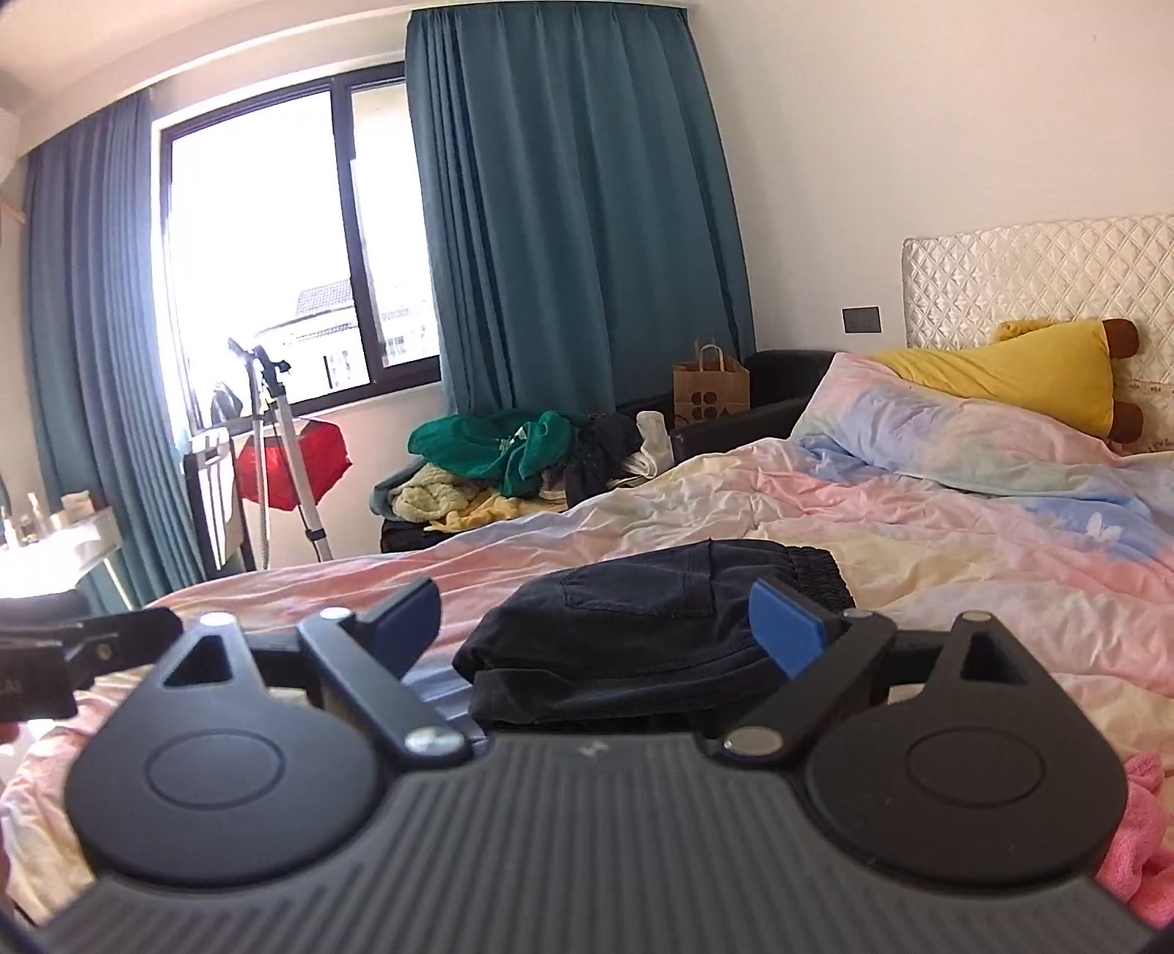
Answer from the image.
the black garment located at (605,442) real width: 0.27 m.
nearer item, the black garment located at (605,442) vs the brown paper bag located at (711,389): The black garment.
the green garment located at (507,448) camera distance: 1.79 m.
the bedsheet located at (943,505) observed depth: 0.72 m.
